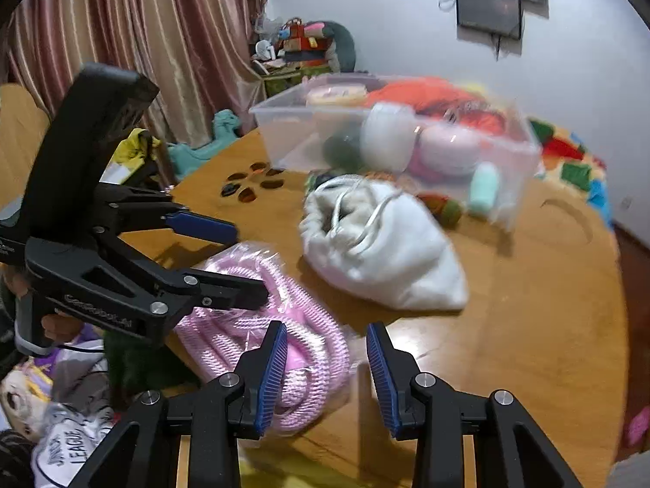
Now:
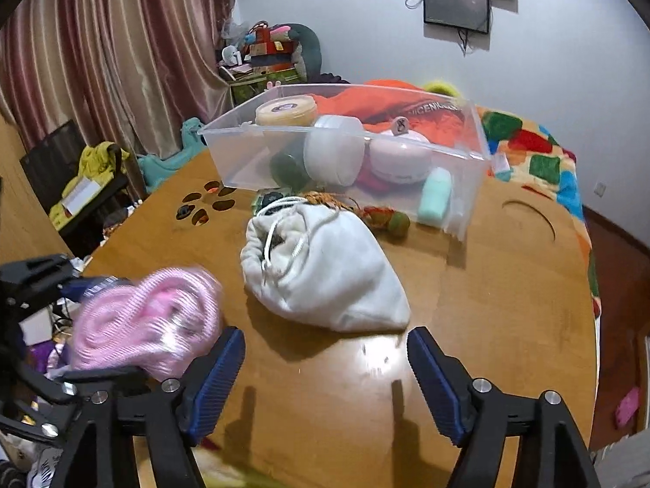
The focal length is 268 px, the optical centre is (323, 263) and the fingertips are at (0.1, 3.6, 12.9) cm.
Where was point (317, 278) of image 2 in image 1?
[389, 249]
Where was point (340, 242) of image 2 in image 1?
[408, 217]
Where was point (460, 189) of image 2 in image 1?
[509, 183]
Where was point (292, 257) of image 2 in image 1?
[367, 226]
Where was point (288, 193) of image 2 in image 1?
[343, 173]
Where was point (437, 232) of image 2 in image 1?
[485, 223]
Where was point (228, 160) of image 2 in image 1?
[277, 141]
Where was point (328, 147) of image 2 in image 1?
[384, 132]
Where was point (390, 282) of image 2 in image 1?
[451, 263]
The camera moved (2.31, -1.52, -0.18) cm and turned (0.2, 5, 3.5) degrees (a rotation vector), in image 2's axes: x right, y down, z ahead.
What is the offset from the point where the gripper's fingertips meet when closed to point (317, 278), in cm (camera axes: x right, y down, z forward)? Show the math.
Same point in image 1: (389, 249)
Lens distortion: small
With the camera's turn undone = (389, 249) rotated by (-0.2, -5, -3.5) degrees = (364, 247)
Parallax in x = 364 - 317 = 47 px
Pixels from centre = 364 - 323 = 41 px
Depth = (focal length * move right - pixels from centre * move ahead) / parallax = (268 * 2.31 - 41 * (-0.18)) / 47 = (619.08 - (-7.38)) / 47 = 626.46 / 47 = 13.3 cm
Right of the camera = (x - centre x) * depth / focal length = (317 - 323) * 13.3 / 268 = -0.3 cm
Down from the camera = (y - centre y) * depth / focal length = (278 - 263) * 13.3 / 268 = 0.7 cm
Offset = (right, down, depth) - fingertips = (-0.3, 0.7, 13.3) - (0.1, 3.6, 12.9) = (-0.4, -2.9, 0.4) cm
Between the fingers? no
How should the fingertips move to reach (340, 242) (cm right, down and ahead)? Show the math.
Same point in image 1: (408, 217)
Lens distortion: too large to triangulate
Depth by eye ≈ 14.2 cm
Right of the camera = (x - centre x) * depth / focal length = (340 - 323) * 14.2 / 268 = 0.9 cm
Down from the camera = (y - centre y) * depth / focal length = (242 - 263) * 14.2 / 268 = -1.1 cm
Offset = (right, down, depth) - fingertips = (0.9, -1.1, 14.2) - (0.1, 3.6, 12.9) = (0.8, -4.7, 1.3) cm
Between the fingers? no
